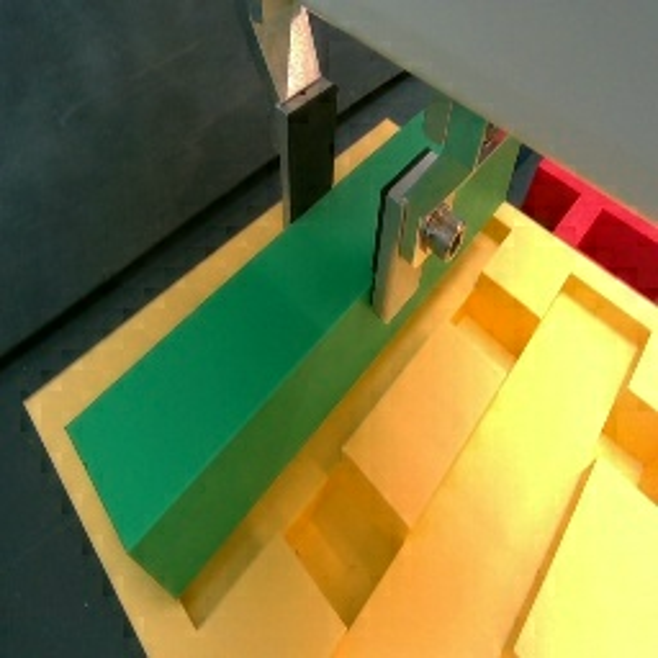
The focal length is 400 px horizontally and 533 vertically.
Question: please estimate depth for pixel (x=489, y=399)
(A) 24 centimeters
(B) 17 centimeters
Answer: B

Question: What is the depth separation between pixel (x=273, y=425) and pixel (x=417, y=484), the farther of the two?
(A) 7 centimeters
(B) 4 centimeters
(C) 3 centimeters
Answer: C

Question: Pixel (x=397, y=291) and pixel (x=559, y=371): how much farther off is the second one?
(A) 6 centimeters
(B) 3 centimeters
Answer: A

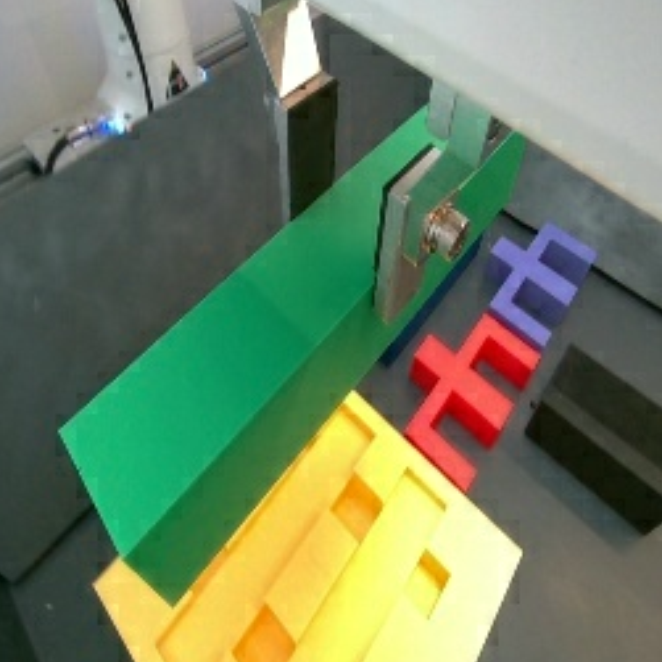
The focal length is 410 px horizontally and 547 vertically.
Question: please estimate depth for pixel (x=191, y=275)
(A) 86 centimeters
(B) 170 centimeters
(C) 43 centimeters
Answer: C

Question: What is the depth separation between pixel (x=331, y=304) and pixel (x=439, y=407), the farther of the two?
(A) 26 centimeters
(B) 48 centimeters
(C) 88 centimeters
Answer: A

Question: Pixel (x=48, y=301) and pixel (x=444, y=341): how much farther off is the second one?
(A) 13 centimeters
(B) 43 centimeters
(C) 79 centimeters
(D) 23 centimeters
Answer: A

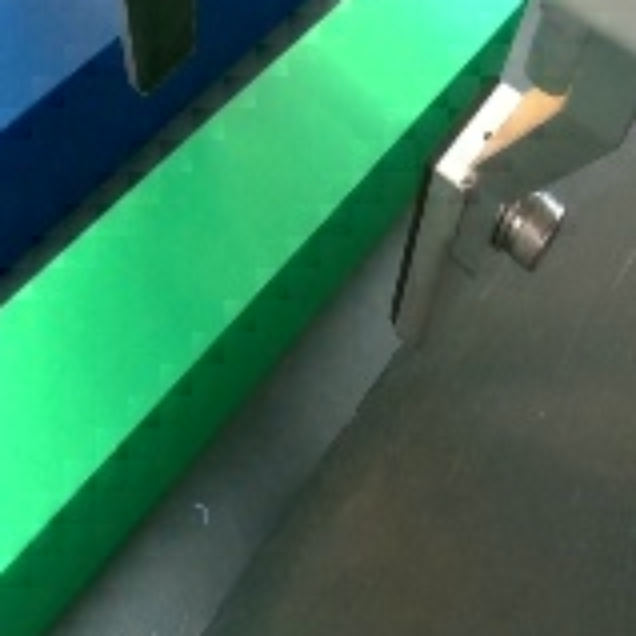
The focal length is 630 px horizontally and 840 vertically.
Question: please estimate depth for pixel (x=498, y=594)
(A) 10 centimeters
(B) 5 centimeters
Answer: A

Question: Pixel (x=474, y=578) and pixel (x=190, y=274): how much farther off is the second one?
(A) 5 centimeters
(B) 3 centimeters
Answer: B

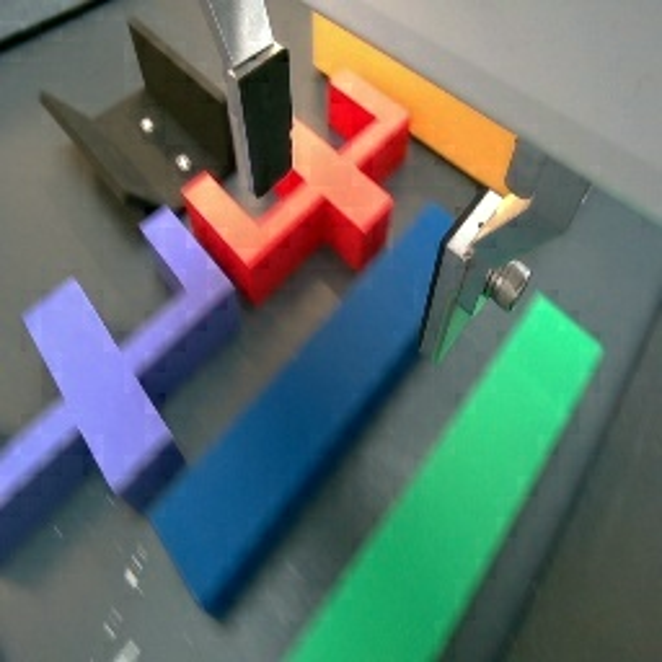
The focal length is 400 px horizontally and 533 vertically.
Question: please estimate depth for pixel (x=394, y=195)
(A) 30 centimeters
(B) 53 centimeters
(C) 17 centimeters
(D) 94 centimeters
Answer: A

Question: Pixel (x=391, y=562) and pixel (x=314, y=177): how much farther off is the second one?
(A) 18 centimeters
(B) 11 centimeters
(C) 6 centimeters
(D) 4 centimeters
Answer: B

